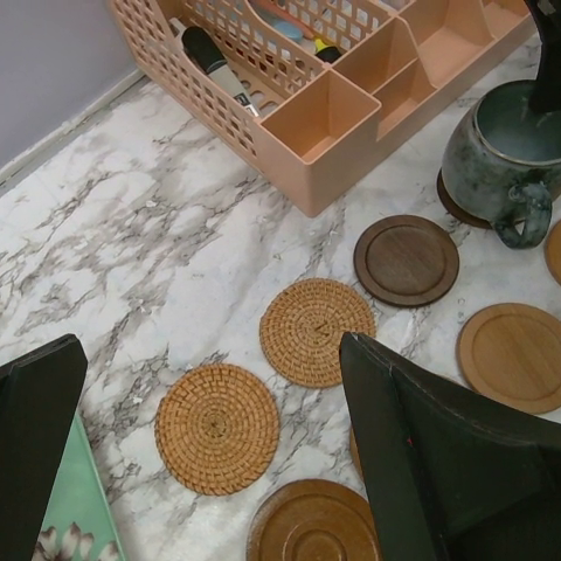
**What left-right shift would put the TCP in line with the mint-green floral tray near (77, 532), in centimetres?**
The lateral offset of the mint-green floral tray near (77, 532) from the gripper fingertips is 12.2cm to the left.

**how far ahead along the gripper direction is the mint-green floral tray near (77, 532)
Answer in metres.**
The forward offset of the mint-green floral tray near (77, 532) from the gripper's fingertips along the approach axis is 0.005m.

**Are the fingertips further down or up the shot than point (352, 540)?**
The fingertips are further up in the shot.

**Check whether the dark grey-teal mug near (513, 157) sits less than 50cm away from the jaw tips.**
Yes

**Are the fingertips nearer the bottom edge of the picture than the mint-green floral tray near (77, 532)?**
No.

